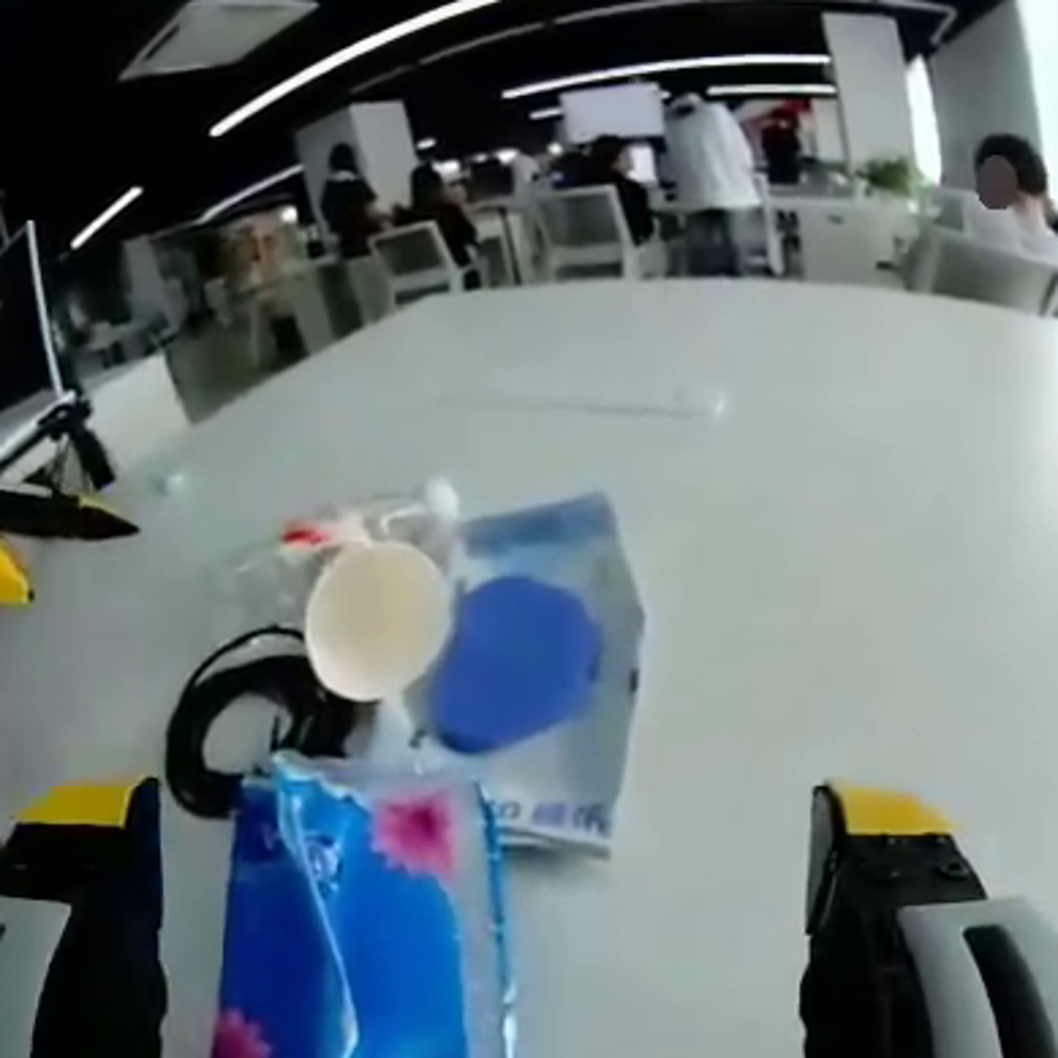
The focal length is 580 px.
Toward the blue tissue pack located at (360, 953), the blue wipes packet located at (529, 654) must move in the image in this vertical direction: down.
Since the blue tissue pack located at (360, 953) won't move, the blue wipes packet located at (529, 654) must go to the left in the image to meet it.
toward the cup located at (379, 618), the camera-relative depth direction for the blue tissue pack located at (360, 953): farther
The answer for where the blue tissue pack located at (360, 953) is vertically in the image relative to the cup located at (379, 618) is down.
